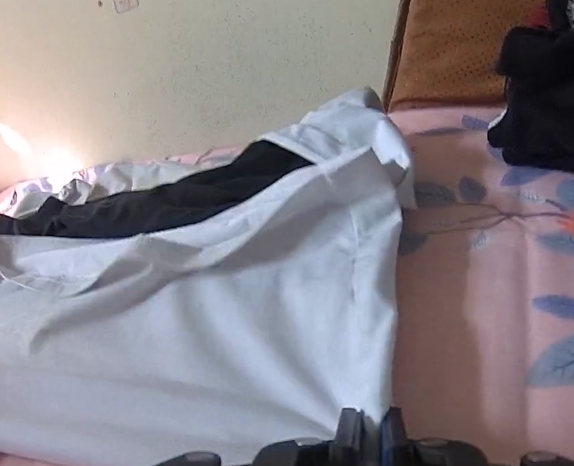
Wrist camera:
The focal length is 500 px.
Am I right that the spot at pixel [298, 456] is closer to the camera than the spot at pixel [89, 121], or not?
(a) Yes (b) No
(a) Yes
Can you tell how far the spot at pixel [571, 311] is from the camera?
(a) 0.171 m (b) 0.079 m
(a) 0.171 m
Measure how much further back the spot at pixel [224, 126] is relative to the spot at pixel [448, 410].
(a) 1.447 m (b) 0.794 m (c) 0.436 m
(c) 0.436 m
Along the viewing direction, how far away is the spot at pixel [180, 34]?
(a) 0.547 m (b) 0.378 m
(a) 0.547 m
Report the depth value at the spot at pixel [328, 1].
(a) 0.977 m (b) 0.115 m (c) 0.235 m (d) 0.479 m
(d) 0.479 m
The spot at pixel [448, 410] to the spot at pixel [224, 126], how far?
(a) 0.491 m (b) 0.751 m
(a) 0.491 m
